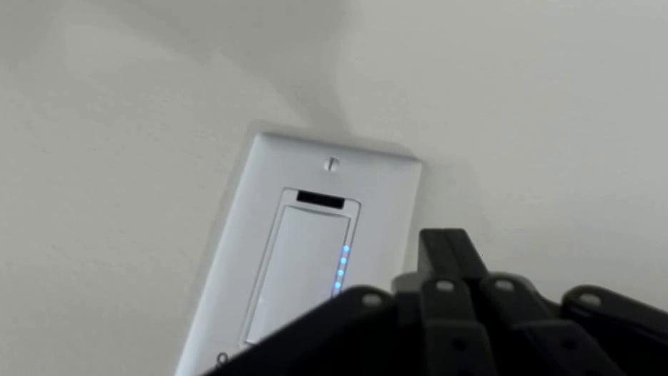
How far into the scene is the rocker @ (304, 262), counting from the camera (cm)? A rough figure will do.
21 centimeters
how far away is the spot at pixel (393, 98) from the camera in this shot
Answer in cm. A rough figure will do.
25 centimeters
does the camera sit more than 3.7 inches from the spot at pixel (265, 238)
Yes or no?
Yes
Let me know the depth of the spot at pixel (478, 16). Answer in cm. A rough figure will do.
26 centimeters
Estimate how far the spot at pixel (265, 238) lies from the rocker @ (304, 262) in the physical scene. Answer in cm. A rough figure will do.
2 centimeters
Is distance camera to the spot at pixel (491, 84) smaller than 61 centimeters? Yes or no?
Yes
